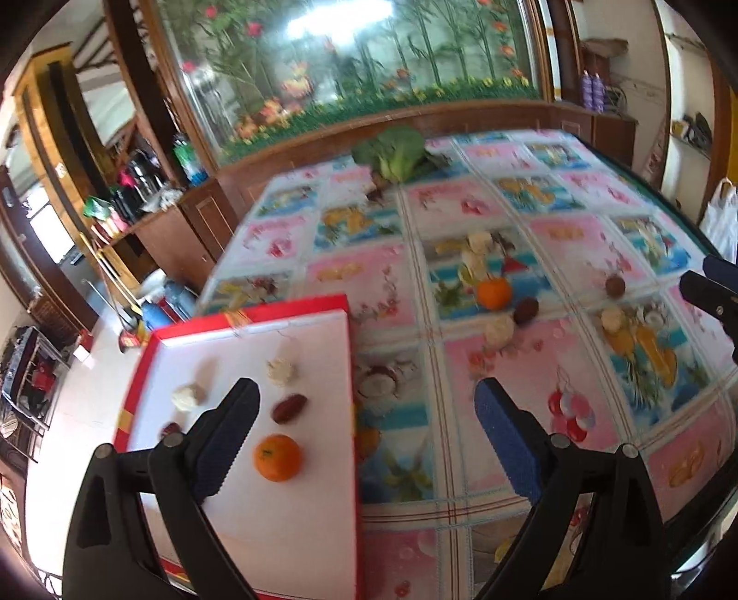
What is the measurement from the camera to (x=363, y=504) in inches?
6.00

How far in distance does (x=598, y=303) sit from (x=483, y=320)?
124 mm

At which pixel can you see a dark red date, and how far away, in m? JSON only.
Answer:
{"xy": [289, 407], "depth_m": 0.200}

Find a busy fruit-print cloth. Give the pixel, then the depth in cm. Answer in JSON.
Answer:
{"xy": [507, 379], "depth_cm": 18.8}

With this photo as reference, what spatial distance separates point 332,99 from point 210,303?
1.165 meters

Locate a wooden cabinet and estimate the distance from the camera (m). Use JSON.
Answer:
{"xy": [179, 231], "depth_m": 1.195}

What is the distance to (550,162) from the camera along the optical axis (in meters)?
0.406

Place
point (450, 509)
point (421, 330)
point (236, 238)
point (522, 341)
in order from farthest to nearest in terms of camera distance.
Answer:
point (236, 238) > point (421, 330) > point (522, 341) > point (450, 509)

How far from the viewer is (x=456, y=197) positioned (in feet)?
1.233

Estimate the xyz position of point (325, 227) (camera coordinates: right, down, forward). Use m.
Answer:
(-0.059, -0.112, 0.402)

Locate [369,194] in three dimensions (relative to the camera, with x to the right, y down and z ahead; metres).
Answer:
(0.006, -0.173, 0.423)

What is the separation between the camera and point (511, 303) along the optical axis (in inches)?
9.14

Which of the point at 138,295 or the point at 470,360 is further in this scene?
the point at 138,295

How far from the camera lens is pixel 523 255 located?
0.268 metres

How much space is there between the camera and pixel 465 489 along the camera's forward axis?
14.4 centimetres

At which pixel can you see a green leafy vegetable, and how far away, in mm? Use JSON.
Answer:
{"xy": [392, 150], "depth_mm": 408}

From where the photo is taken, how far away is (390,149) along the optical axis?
408 millimetres

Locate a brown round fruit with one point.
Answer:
(614, 286)

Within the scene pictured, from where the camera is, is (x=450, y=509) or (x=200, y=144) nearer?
(x=450, y=509)

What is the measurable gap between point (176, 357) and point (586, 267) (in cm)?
46.6

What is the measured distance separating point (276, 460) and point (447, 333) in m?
0.164

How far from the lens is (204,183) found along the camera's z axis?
1147 millimetres
